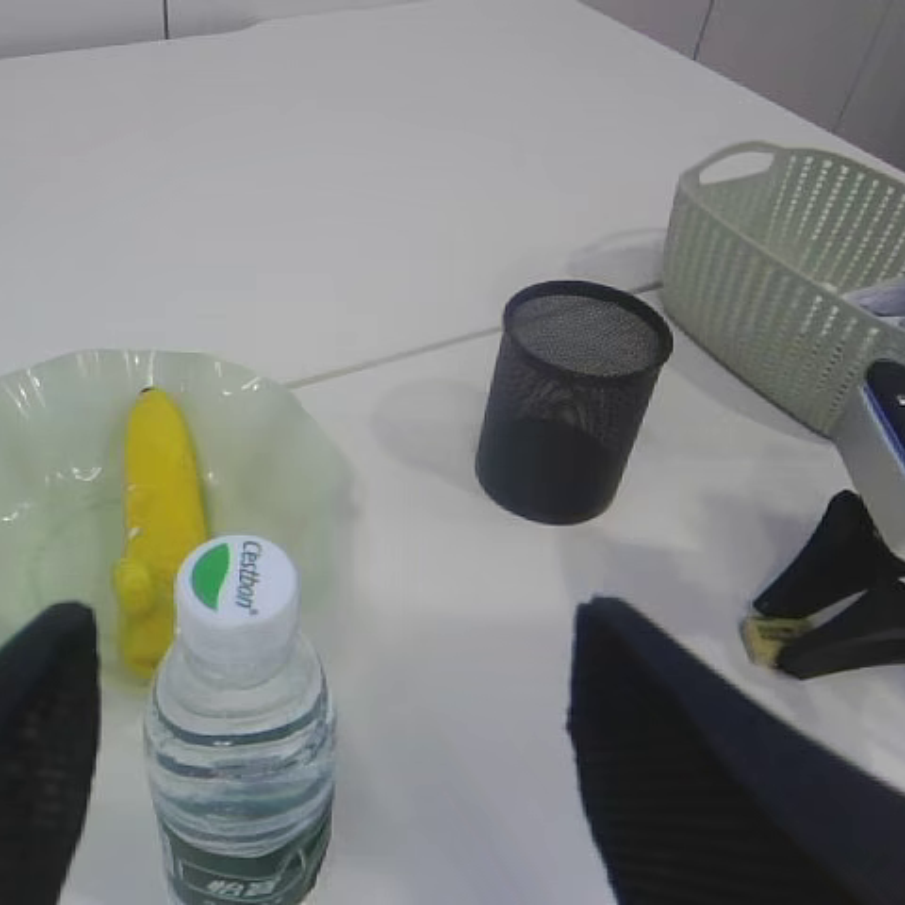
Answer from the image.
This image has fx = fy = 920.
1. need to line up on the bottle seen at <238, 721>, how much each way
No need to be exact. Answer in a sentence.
Aligning the claw with the bottle seen at <238, 721> in the gripper frame takes 25 mm left and 96 mm down.
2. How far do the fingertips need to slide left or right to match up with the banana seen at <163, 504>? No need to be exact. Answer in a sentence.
Lining my fingers up with the banana seen at <163, 504> takes a sideways move of 79 mm left.
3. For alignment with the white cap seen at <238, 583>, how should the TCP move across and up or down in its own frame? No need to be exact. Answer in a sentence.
The alignment correction needed for the white cap seen at <238, 583> in the gripper's own frame is 24 mm left and 52 mm down.
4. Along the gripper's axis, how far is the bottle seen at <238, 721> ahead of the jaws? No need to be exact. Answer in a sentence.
The along-axis distance from the fingertips to the bottle seen at <238, 721> works out to 107 mm.
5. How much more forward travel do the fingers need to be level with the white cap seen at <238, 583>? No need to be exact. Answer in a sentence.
The remaining forward travel before the fingers are even with the white cap seen at <238, 583> is 106 mm.
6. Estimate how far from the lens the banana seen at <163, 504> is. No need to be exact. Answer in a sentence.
Relative to the camera, the banana seen at <163, 504> sits at a depth of 443 mm.
